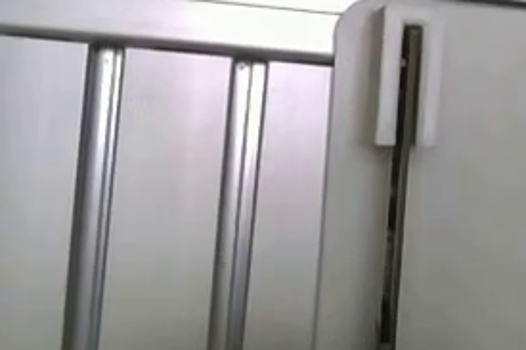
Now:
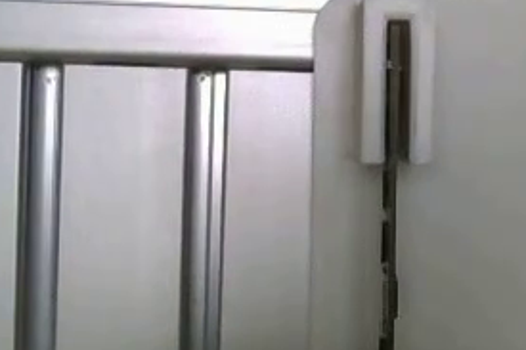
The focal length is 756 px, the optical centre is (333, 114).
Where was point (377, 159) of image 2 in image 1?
[389, 142]
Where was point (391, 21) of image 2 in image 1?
[407, 27]
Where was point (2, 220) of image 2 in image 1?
[61, 179]
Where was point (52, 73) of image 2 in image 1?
[109, 55]
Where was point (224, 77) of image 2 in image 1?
[263, 67]
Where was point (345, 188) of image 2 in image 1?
[359, 167]
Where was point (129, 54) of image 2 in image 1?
[179, 42]
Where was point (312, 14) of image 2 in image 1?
[336, 16]
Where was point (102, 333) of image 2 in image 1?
[142, 282]
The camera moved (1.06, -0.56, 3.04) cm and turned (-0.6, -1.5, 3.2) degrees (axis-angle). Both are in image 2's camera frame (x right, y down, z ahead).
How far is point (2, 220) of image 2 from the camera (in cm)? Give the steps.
Same point in image 1: (61, 179)
Lens distortion: small
With the camera's turn undone = (61, 179) rotated by (0.6, 1.5, -3.2) degrees = (87, 185)
Shift in x = 87 - 2 = 85 px
Pixels from centre = 87 - 333 = -246 px
Depth = (focal length * move right - pixels from centre * move ahead) / shift = (756 * 1.06 - (-246) * 3.04) / 85 = (801.36 - (-747.84)) / 85 = 1549.2 / 85 = 18.2 cm
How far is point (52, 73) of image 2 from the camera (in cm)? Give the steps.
Same point in image 1: (109, 55)
Lens distortion: small
With the camera's turn undone = (109, 55) rotated by (0.6, 1.5, -3.2) degrees = (127, 59)
Shift in x = 127 - 52 = 75 px
Pixels from centre = 127 - 333 = -206 px
Depth = (focal length * move right - pixels from centre * move ahead) / shift = (756 * 1.06 - (-206) * 3.04) / 75 = (801.36 - (-626.24)) / 75 = 1427.6 / 75 = 19.0 cm
